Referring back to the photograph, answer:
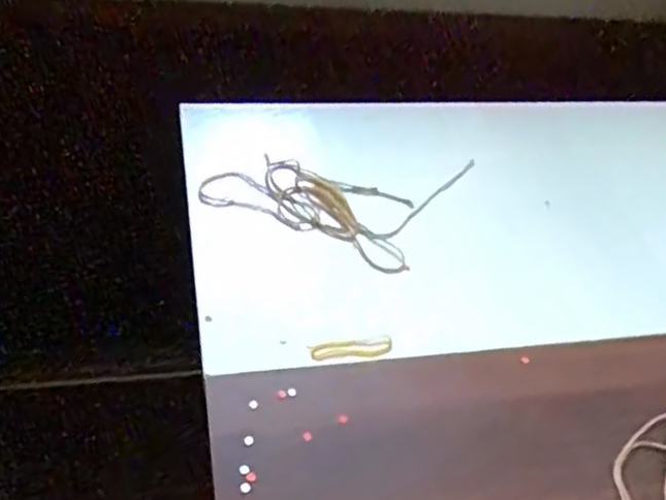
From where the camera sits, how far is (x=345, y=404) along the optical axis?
414 millimetres

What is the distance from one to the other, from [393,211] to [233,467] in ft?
0.82

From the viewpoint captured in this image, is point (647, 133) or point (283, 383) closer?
point (283, 383)

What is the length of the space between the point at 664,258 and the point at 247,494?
597 millimetres

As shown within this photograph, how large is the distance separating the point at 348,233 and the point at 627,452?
0.24 meters

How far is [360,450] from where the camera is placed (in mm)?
400

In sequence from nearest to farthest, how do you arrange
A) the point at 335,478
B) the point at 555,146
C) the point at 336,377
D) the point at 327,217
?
the point at 335,478, the point at 336,377, the point at 327,217, the point at 555,146

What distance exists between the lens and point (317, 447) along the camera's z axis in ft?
1.30

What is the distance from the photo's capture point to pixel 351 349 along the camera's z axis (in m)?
0.45

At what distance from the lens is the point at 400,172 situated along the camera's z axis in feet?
2.17

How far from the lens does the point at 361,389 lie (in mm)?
421

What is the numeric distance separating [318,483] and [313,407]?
0.147 feet

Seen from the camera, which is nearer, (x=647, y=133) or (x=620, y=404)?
(x=620, y=404)

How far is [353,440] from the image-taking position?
403 mm

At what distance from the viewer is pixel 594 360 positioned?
46.7 cm

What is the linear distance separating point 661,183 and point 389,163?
0.33 m

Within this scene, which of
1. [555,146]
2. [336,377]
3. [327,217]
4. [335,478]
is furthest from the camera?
[555,146]

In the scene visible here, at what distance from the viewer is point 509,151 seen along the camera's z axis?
2.354 ft

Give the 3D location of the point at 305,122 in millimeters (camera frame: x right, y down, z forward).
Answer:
(-25, -115, 623)

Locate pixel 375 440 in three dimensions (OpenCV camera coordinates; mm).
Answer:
(25, 112, 405)

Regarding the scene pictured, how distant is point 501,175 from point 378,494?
1.348ft

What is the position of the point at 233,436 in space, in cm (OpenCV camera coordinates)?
(-5.7, 10.7, 39.5)
